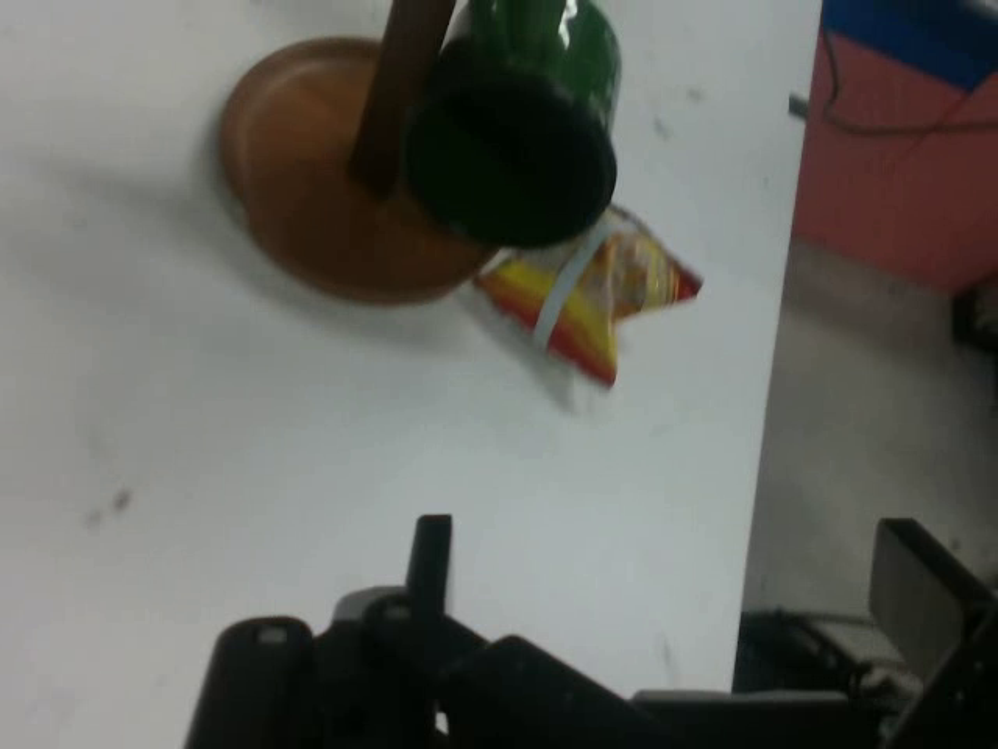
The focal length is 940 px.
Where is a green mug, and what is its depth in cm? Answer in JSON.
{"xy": [510, 163], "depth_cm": 44.2}
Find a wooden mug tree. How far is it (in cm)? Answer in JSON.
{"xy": [314, 120], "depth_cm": 48.7}
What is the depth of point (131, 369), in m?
0.41
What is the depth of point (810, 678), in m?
0.93
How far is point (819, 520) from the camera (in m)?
1.19
